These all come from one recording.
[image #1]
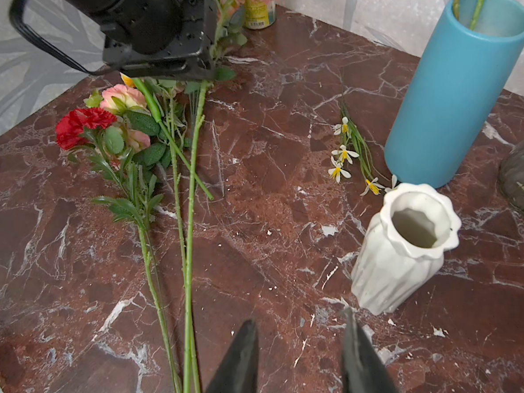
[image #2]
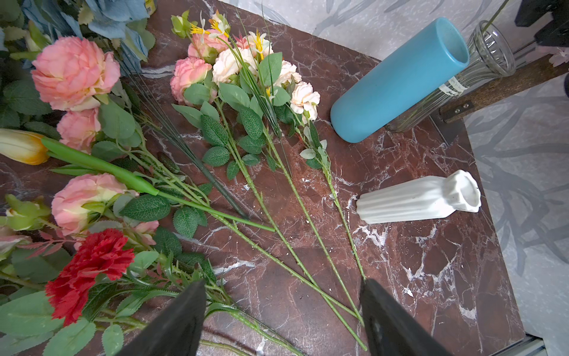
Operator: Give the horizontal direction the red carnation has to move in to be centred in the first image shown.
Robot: right
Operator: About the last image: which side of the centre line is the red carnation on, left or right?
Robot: left
